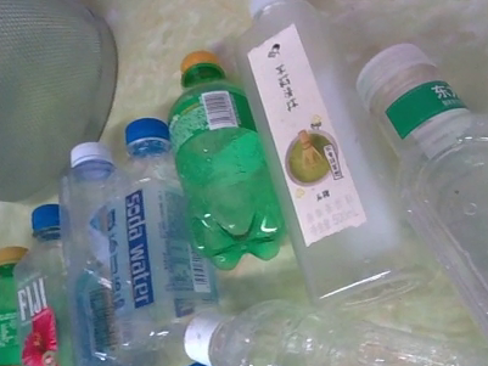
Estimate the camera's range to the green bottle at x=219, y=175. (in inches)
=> Roughly 10.7 inches.
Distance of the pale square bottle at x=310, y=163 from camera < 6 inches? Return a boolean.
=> False
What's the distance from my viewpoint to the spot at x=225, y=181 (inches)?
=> It's about 10.6 inches away.
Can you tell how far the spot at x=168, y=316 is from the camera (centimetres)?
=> It's roughly 27.7 centimetres from the lens.
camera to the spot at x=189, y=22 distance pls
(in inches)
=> That's 16.1 inches.
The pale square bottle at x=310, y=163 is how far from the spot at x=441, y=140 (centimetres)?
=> ~6.2 centimetres
